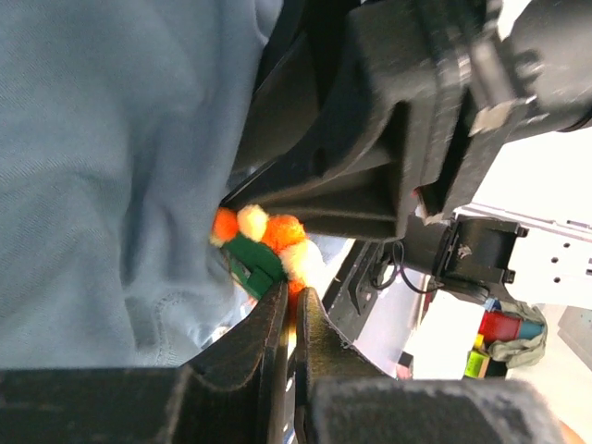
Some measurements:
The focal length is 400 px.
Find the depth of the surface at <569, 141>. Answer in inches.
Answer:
23.0 inches
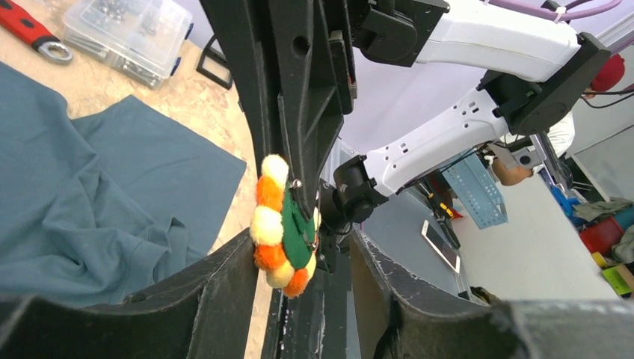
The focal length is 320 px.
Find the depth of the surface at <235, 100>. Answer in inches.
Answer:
24.6 inches
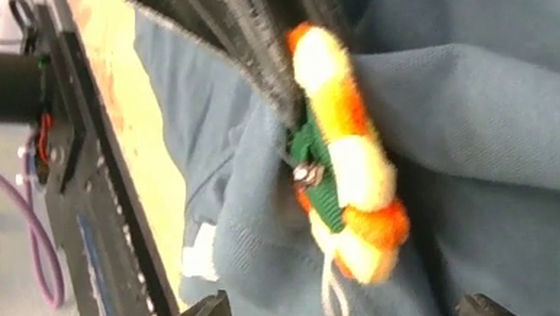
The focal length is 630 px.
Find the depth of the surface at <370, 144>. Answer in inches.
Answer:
5.3 inches
